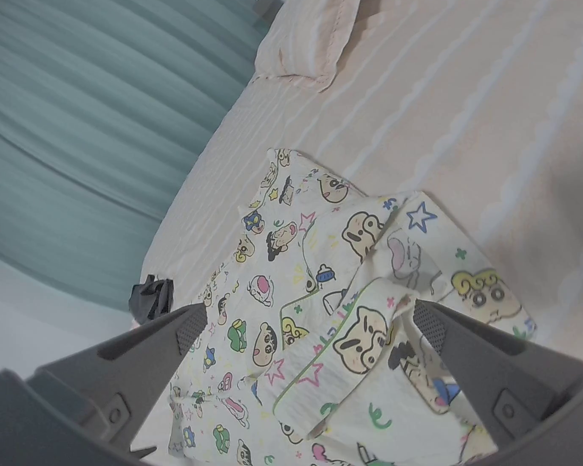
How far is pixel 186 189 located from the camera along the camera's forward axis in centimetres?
109.4

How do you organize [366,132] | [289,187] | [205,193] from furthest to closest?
[205,193] > [289,187] > [366,132]

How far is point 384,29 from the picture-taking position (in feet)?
0.92

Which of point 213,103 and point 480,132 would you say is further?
point 213,103

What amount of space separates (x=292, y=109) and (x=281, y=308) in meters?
0.39

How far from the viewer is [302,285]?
0.25 m

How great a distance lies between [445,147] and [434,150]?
0.035 ft

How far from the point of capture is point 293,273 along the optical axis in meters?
0.26

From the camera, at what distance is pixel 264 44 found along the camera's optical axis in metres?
0.61

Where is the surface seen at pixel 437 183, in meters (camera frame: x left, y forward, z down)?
(-0.129, 0.166, -0.040)

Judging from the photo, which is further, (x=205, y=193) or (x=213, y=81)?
(x=213, y=81)

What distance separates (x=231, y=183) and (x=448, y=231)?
19.95 inches

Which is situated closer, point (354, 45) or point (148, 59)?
point (354, 45)

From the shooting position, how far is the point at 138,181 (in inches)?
53.81

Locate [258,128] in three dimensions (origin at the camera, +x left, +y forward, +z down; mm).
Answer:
(91, 545, -276)

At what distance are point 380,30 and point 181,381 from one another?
32.40 inches

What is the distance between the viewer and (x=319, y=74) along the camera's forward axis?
1.128 feet

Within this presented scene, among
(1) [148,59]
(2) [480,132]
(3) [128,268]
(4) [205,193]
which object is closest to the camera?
(2) [480,132]

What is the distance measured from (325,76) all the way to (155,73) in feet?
4.22

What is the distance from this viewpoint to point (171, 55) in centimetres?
96.0

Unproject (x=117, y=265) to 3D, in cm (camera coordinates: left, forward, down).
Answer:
(156.4, 171.0, 34.1)

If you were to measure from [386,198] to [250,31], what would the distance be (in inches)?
60.14

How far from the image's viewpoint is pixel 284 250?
0.950 feet
